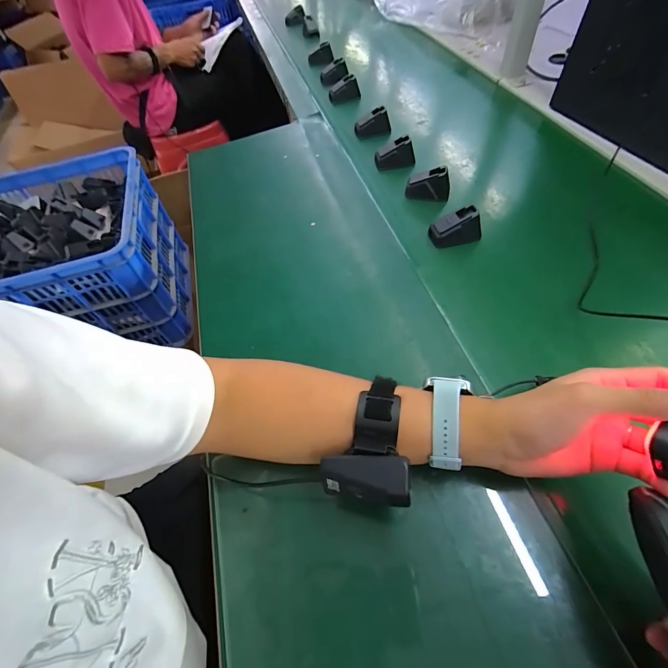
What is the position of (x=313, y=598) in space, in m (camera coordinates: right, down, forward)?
(-0.033, 0.412, 0.545)

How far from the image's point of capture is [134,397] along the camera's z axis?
0.238m

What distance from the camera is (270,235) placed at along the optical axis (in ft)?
1.816

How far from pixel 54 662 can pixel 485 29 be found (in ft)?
4.395

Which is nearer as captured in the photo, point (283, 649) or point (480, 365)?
point (480, 365)

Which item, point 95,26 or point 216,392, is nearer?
point 216,392

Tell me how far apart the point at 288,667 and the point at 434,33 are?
4.604 feet

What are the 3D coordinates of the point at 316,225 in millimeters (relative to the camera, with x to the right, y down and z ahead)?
(-28, -172, 555)

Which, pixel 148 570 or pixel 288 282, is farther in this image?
pixel 288 282

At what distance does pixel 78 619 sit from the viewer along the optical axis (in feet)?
0.706

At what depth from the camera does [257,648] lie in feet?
1.591

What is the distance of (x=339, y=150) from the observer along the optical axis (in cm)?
66.3

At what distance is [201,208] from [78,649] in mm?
541

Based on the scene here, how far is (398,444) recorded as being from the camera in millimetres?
282

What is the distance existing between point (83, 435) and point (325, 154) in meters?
0.622

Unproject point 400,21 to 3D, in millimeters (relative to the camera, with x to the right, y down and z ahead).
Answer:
(215, -1008, 1127)

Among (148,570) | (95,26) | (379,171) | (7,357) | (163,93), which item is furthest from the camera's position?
(163,93)

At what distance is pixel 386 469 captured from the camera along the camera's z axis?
263 mm

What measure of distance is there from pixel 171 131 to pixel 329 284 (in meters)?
1.302

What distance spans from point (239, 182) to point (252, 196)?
0.162 ft

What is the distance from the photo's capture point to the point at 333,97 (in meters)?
0.786

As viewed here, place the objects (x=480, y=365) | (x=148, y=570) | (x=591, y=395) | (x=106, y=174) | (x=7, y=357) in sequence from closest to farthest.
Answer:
(x=7, y=357), (x=591, y=395), (x=148, y=570), (x=480, y=365), (x=106, y=174)

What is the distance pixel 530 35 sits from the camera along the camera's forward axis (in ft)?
2.689
